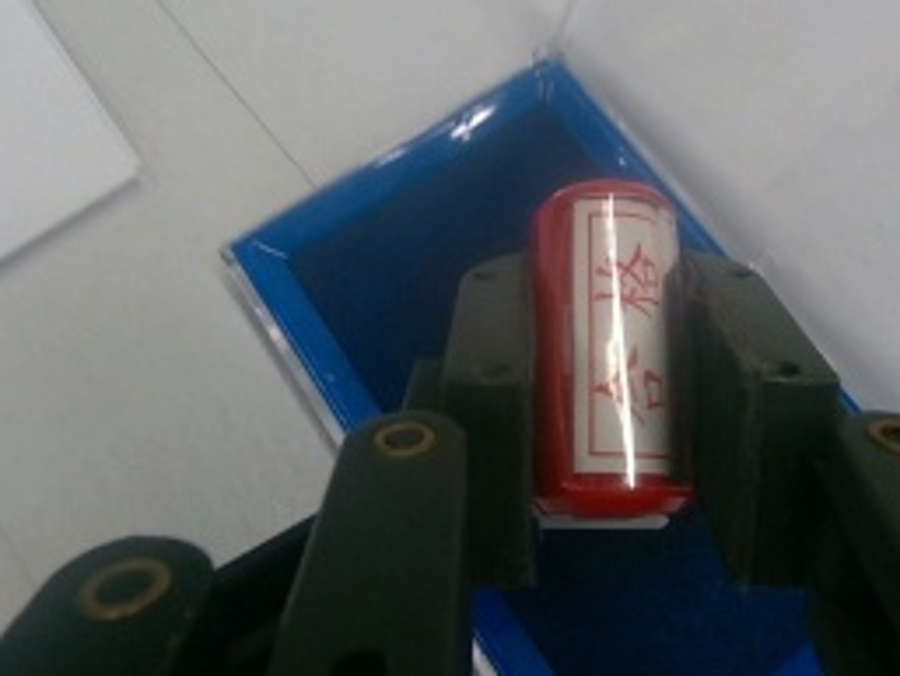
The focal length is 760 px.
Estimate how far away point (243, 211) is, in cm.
17.6
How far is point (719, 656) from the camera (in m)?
0.13
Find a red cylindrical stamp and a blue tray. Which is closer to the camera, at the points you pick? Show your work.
Red cylindrical stamp: pixel (604, 246), depth ≈ 9.4 cm
Blue tray: pixel (635, 621), depth ≈ 13.2 cm
Depths: 9.4 < 13.2
Answer: red cylindrical stamp
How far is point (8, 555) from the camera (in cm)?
14.8
